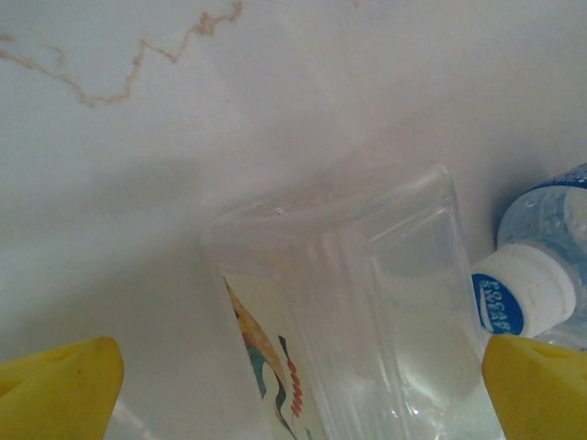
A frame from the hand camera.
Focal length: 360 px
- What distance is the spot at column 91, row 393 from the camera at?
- about 83 mm
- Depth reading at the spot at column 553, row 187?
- about 136 mm
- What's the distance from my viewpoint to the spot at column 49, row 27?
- about 100 mm
